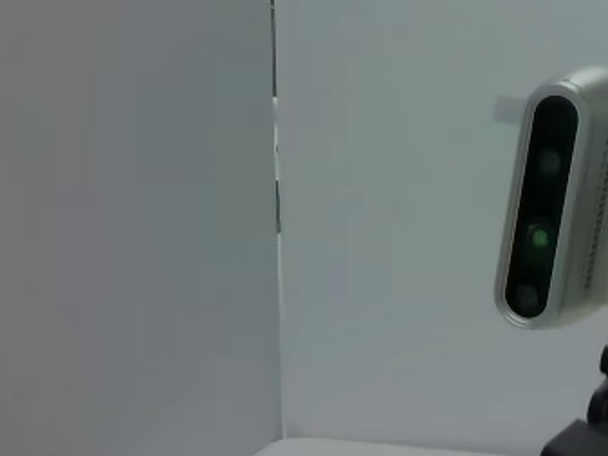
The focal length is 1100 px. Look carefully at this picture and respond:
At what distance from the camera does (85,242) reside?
0.68 meters

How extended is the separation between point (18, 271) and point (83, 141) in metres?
0.10

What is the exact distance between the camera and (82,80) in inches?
26.56

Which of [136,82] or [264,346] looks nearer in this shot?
[136,82]

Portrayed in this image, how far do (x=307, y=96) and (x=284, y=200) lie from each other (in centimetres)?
9.3

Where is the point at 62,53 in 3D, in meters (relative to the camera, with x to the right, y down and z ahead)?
(-0.145, -0.105, 0.657)

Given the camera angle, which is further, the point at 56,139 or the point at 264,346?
the point at 264,346

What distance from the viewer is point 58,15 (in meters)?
0.65

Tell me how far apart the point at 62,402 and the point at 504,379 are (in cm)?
37.4

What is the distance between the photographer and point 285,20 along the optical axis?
3.071 feet

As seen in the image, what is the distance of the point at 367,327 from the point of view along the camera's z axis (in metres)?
0.92

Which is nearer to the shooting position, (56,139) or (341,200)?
(56,139)

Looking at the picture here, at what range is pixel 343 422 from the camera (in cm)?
93.5

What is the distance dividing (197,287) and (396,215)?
0.19m

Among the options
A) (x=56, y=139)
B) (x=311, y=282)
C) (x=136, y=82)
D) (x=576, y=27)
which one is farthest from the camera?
(x=311, y=282)

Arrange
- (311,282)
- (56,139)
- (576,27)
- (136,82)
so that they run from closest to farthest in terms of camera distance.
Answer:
1. (56,139)
2. (136,82)
3. (576,27)
4. (311,282)

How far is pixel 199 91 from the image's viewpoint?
2.671 feet

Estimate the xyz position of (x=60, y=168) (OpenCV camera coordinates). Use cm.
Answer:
(-14.5, -3.6, 65.5)

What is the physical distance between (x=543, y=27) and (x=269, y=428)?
1.302 feet

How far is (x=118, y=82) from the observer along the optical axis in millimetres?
712

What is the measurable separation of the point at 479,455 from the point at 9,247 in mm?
434

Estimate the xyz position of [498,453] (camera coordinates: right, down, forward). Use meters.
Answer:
(0.154, 0.178, 0.883)

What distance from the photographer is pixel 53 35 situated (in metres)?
0.65
